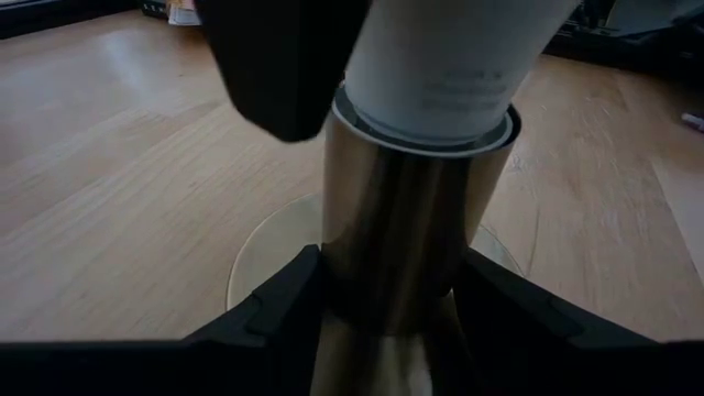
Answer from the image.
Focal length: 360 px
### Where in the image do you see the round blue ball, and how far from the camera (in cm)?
I can't tell, because I don't see any round blue ball.

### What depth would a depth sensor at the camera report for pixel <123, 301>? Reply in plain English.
In this image, the depth of pixel <123, 301> is roughly 12.0 cm.

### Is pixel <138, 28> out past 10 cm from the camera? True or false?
true

